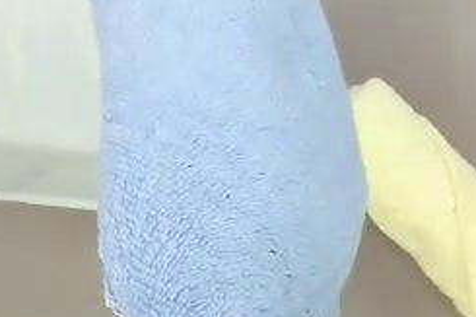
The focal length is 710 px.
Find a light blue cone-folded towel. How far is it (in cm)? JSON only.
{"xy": [216, 207], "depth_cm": 13.6}
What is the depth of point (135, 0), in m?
0.161
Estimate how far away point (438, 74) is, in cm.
50.3
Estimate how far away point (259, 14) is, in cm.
15.6
